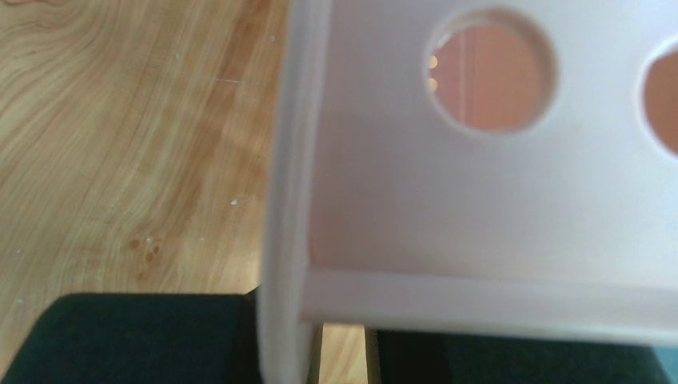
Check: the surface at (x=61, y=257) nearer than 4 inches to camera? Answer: No
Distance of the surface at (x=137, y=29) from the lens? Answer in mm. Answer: It's about 183 millimeters away.
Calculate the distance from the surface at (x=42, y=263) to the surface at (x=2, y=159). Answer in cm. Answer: The distance is about 5.4 centimeters.
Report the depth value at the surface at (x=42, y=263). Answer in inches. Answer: Looks like 6.9 inches.
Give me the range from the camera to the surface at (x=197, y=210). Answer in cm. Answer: The surface at (x=197, y=210) sits about 20.3 centimeters away.
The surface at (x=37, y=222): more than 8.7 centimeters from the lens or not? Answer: Yes
